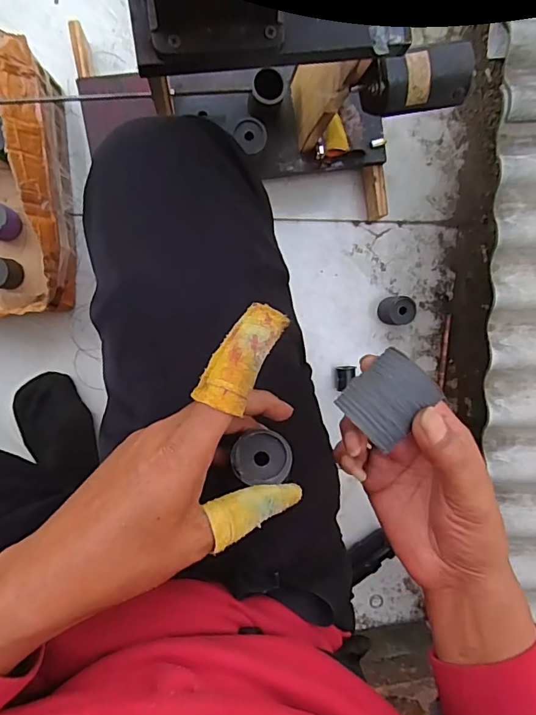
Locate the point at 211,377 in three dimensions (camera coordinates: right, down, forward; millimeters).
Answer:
(-33, 12, 272)

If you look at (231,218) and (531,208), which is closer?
(231,218)

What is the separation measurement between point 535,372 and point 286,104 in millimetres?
480

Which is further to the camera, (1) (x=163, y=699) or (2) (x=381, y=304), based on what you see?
(2) (x=381, y=304)

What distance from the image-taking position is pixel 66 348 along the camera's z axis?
2.286 feet

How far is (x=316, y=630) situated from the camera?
1.233 feet

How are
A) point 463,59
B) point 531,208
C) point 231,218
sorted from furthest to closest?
point 531,208 → point 463,59 → point 231,218

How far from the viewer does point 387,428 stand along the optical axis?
0.868 feet

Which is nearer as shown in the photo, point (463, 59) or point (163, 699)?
point (163, 699)

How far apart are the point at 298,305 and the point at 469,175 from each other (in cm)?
34.3

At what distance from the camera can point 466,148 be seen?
745 millimetres

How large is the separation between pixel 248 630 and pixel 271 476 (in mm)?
117

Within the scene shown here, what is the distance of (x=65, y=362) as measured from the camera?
0.700 meters

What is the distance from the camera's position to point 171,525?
0.834 feet

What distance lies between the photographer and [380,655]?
2.478ft

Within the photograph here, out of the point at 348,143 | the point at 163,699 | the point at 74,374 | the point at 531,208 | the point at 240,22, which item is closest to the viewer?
the point at 163,699

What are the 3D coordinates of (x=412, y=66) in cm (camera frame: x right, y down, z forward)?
(13.2, -26.5, 42.8)

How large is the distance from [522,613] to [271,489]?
18.4cm

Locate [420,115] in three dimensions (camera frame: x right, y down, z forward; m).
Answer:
(0.239, -0.378, 0.735)

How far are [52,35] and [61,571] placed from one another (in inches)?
28.52

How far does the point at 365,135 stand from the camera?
648mm

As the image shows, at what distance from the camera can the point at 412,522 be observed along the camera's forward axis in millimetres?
333

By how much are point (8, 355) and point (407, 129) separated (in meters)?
0.697
